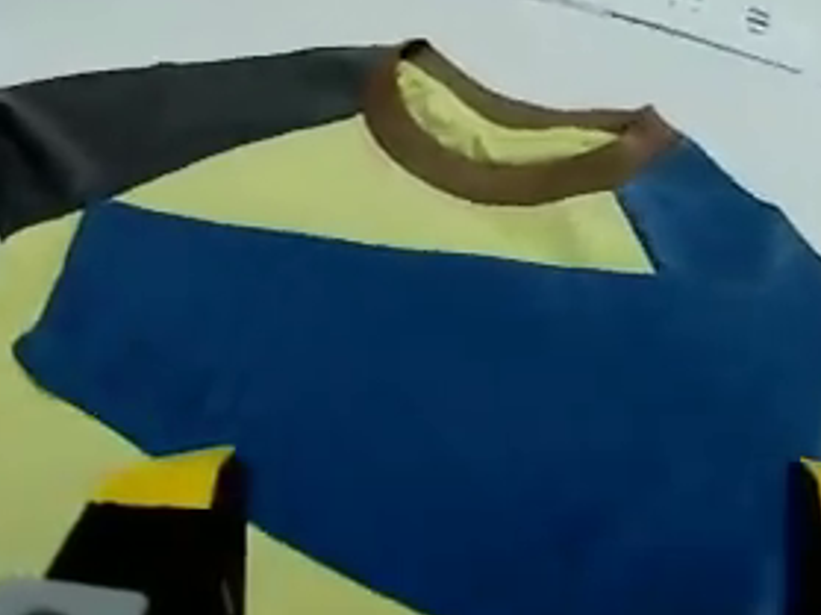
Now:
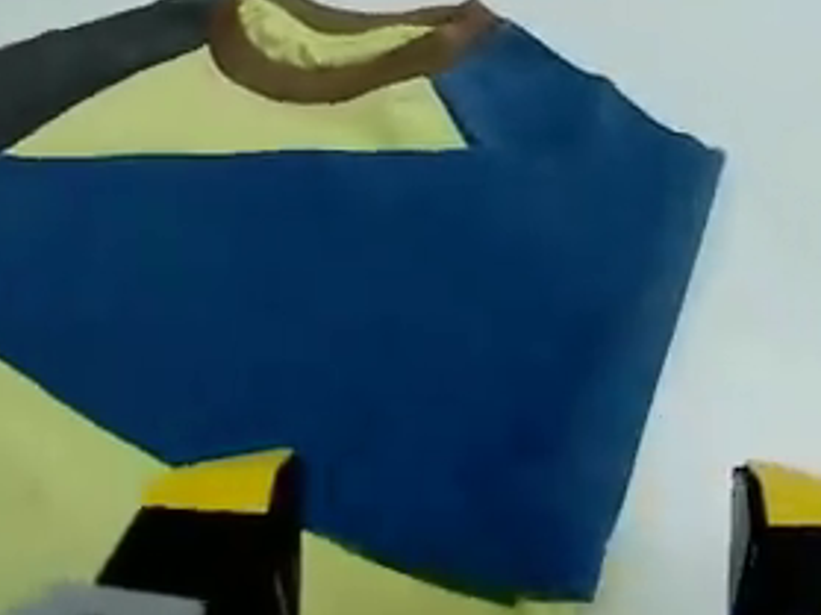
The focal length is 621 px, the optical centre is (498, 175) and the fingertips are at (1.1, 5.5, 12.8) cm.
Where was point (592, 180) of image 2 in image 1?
[769, 318]
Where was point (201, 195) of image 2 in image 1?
[365, 290]
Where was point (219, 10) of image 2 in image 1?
[375, 77]
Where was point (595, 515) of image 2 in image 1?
out of view
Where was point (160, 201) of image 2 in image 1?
[322, 290]
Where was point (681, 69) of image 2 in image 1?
out of view
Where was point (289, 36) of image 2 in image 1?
[459, 122]
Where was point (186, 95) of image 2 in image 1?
[342, 170]
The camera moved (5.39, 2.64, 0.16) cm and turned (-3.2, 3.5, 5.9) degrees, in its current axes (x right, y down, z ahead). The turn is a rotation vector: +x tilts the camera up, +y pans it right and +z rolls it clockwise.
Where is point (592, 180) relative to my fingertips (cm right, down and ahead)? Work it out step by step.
In image 1: (769, 318)
Lens distortion: too large to triangulate
Depth by eye ≈ 20.1 cm
Right of the camera = (x − centre x) × depth ÷ focal length = (592 − 498) × 20.1 ÷ 621 = 3.0 cm
Down from the camera = (y − centre y) × depth ÷ focal length = (180 − 175) × 20.1 ÷ 621 = 0.2 cm
From the fingertips = (right, down, depth) − fingertips = (3.0, 0.2, 20.1) − (1.1, 5.5, 12.8) = (1.9, -5.3, 7.3) cm
If I closed now, would that point be between the fingertips? no
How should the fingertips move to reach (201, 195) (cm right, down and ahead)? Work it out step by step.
In image 1: (365, 290)
Lens distortion: too large to triangulate
Depth by eye ≈ 20.4 cm
Right of the camera ≈ -10.6 cm
Down from the camera ≈ 0.7 cm
From the fingertips = (right, down, depth) − fingertips = (-10.6, 0.7, 20.4) − (1.1, 5.5, 12.8) = (-11.7, -4.8, 7.6) cm
If I closed now, would that point be between the fingertips? no
